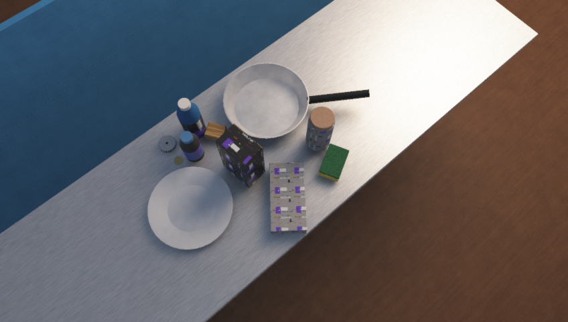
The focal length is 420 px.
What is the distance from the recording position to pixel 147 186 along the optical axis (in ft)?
3.650

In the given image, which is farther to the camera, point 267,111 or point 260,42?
point 260,42

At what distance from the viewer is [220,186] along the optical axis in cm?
109.8

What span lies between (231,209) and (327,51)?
0.566 metres

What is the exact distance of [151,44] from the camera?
1.339 metres

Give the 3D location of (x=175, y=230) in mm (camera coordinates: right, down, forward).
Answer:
(-279, 178, 1064)

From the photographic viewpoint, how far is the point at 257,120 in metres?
1.181

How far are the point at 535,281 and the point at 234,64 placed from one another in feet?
4.929

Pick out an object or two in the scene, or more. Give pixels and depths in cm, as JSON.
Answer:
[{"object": "sponge", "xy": [333, 162], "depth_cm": 110.9}, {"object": "bottle", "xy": [190, 117], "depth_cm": 105.4}, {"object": "pan", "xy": [272, 100], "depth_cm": 120.4}, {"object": "box", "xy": [241, 155], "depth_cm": 96.3}]

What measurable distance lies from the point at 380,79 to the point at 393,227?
726 millimetres

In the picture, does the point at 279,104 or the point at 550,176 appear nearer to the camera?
the point at 279,104

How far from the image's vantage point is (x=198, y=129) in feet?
3.667

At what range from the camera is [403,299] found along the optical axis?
1.618m

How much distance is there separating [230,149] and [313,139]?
0.769 ft

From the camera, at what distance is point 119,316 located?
0.995m

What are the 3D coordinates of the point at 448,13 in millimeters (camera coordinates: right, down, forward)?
(525, -469, 1326)

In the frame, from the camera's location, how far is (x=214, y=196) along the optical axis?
1.098 metres

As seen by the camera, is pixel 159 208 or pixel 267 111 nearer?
pixel 159 208
